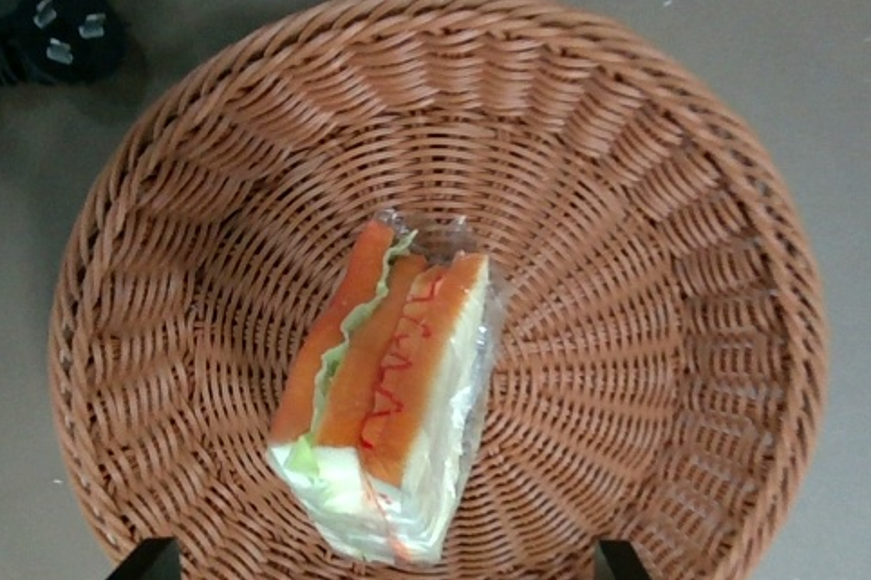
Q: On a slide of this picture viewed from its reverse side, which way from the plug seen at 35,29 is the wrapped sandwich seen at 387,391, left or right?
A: Left
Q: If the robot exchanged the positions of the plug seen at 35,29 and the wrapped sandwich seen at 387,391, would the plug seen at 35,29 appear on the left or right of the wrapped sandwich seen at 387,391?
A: Right
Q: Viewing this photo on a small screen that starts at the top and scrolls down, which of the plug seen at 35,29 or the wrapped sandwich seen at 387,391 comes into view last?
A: The wrapped sandwich
